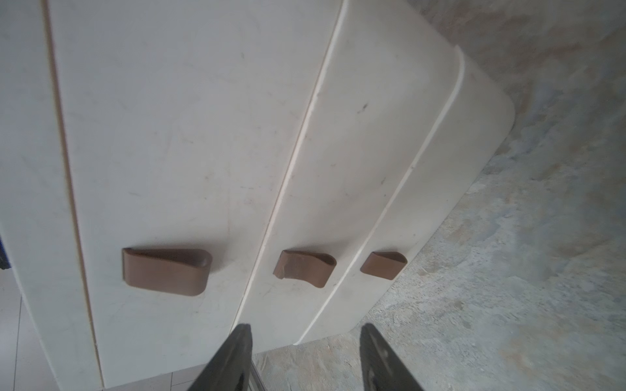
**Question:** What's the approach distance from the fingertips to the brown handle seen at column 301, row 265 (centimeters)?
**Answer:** The brown handle seen at column 301, row 265: 5.0 cm.

